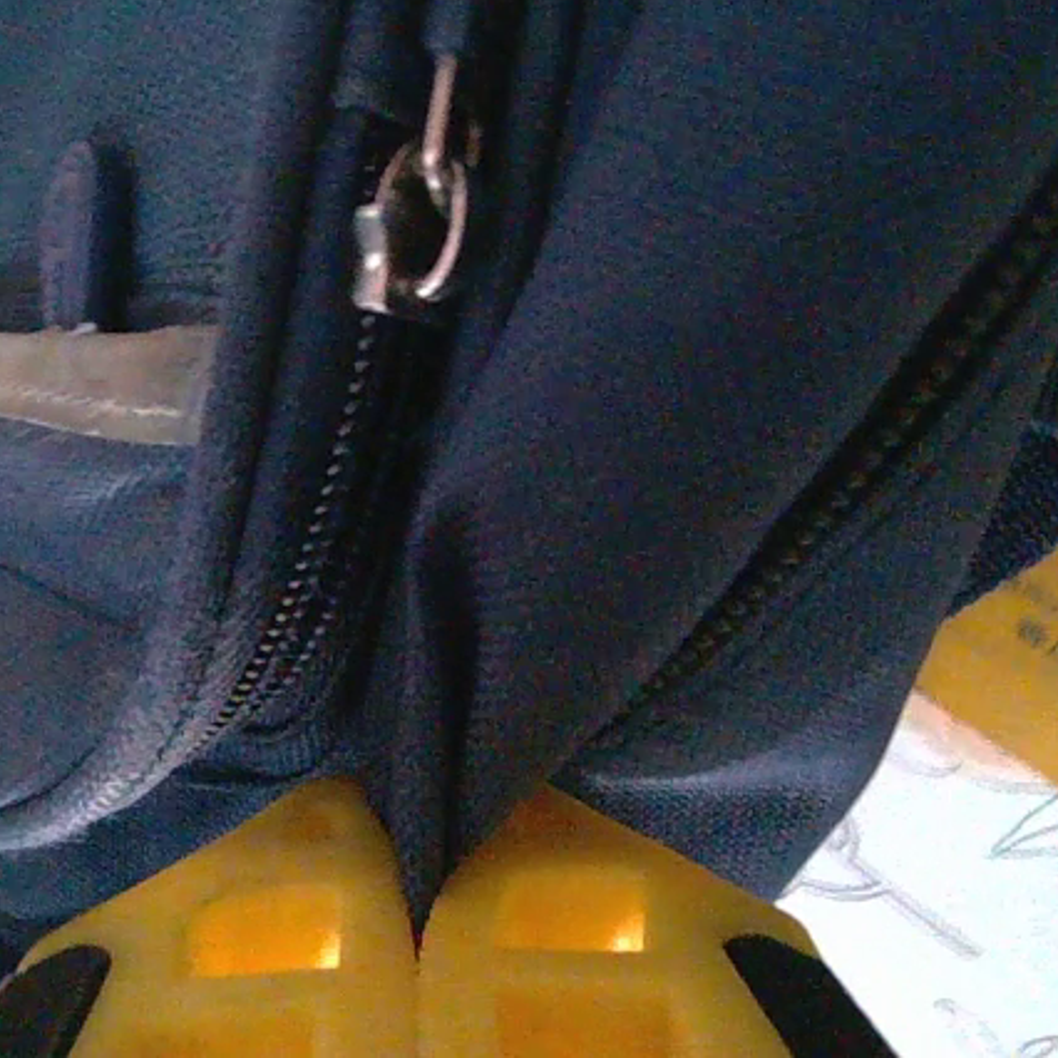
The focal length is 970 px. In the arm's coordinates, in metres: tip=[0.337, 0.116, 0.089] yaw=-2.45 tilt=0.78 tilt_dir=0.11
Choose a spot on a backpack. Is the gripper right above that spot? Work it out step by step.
Backpack: at (458, 339)
Where the gripper would land: (414, 830)
Error right in the picture ≈ 0.007 m
Error up in the picture ≈ 0.046 m
Picture right, in the arm's axes = (cos(yaw), sin(yaw)) = (cos(-2.45), sin(-2.45)) = (-0.770, -0.638)
Picture up, in the arm's axes = (-sin(yaw), cos(yaw)) = (0.638, -0.770)
Move = error right × picture right + error up × picture up = 0.007 × (-0.770, -0.638) + 0.046 × (0.638, -0.770) = (0.024, -0.040) m
Target = tip + move = (0.337, 0.116) + (0.024, -0.040) = (0.361, 0.076) m
Length of the move = √(0.024² + (-0.040)²) = 0.047 m
Lined up (within 0.02 m)? 0.047 ≥ 0.02, so no
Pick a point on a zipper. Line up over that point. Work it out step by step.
Zipper: at (1004, 281)
Where the gripper would land: (414, 830)
Error right in the picture ≈ 0.046 m
Error up in the picture ≈ 0.050 m
Picture right, in the arm's axes = (cos(yaw), sin(yaw)) = (cos(-2.45), sin(-2.45)) = (-0.770, -0.638)
Picture up, in the arm's axes = (-sin(yaw), cos(yaw)) = (0.638, -0.770)
Move = error right × picture right + error up × picture up = 0.046 × (-0.770, -0.638) + 0.050 × (0.638, -0.770) = (-0.004, -0.068) m
Target = tip + move = (0.337, 0.116) + (-0.004, -0.068) = (0.333, 0.048) m
Length of the move = √((-0.004)² + (-0.068)²) = 0.068 m
Already lined up (within 0.02 m)? 0.068 ≥ 0.02, so no
